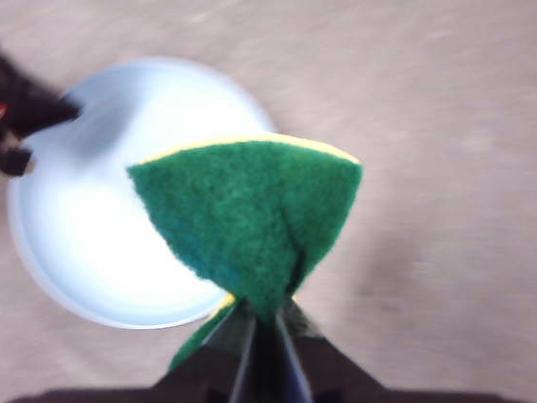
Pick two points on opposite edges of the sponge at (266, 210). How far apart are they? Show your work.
Real span: about 5.3 cm
Opposite edges: (180, 148), (325, 252)
Apparent span = sqrt((325 - 180)^2 + (252 - 148)^2) = 178 px
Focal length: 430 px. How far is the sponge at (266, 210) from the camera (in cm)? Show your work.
Depth = focal length * real span / apparent span = 430 * 5.3 / 178 = 12.8 cm
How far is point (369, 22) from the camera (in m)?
0.470
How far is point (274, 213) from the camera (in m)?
0.122
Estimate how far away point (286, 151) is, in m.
0.125
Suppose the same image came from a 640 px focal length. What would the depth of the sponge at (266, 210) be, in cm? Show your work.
Depth = focal length * real span / apparent span = 640 * 5.3 / 178 = 19.1 cm
